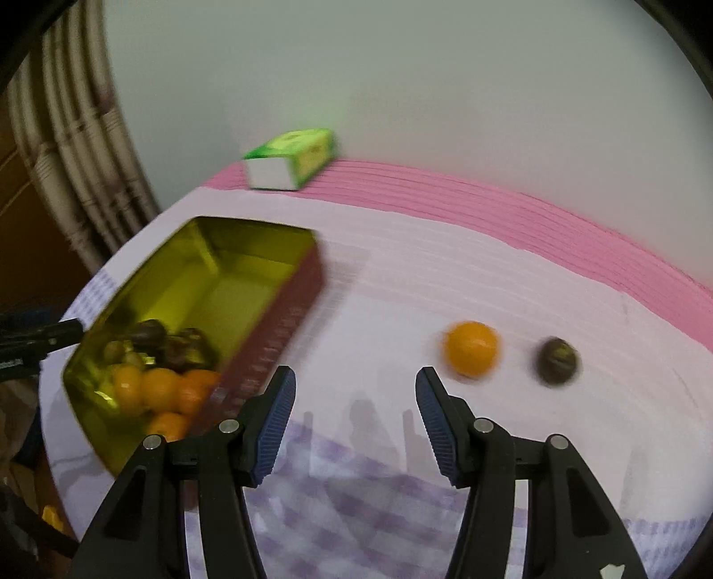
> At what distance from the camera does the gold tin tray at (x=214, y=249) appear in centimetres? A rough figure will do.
Roughly 29 cm
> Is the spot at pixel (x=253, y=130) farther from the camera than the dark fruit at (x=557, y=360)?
Yes
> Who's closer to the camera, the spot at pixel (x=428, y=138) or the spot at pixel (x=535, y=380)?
The spot at pixel (x=535, y=380)
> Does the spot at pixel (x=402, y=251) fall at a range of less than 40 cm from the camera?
Yes
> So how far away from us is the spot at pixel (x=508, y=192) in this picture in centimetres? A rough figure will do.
Roughly 32 cm
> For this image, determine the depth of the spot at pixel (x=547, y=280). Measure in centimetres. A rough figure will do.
Roughly 22 cm
